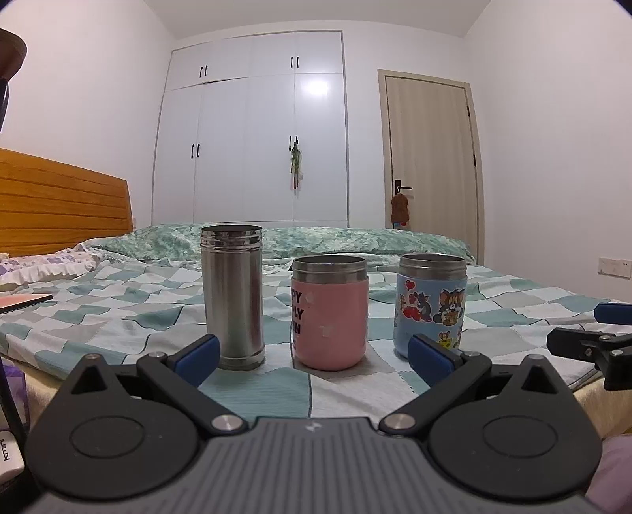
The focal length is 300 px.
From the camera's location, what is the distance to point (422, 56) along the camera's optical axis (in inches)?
88.83

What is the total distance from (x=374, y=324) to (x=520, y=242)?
2090 millimetres

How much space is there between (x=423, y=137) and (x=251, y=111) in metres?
1.542

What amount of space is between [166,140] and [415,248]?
243.8cm

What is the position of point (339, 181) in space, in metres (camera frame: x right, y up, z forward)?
(0.193, 0.683, 2.373)

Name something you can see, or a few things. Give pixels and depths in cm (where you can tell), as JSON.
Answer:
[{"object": "pink cup", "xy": [330, 312], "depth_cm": 28.3}, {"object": "blue cartoon cup", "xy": [430, 302], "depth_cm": 28.7}, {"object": "door", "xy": [430, 157], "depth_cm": 234.7}, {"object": "wooden headboard", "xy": [59, 206]}, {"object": "white wardrobe", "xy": [252, 131], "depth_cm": 234.4}, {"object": "tall steel cup", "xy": [232, 297], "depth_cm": 28.1}]

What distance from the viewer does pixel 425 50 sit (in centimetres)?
224.8

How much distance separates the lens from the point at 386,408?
202mm

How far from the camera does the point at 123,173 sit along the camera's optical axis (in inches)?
75.54

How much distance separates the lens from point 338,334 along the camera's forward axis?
0.942 ft

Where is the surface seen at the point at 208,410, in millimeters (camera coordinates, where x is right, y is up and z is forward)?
(-27, -37, 65)

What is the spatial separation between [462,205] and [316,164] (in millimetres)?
1339

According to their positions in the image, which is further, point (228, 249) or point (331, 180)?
point (331, 180)

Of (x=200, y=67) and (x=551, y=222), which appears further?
(x=200, y=67)

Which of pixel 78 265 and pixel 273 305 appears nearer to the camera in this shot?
pixel 273 305

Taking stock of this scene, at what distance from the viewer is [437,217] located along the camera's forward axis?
2386 mm

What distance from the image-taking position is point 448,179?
7.741 ft

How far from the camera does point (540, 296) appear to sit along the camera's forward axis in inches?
19.87
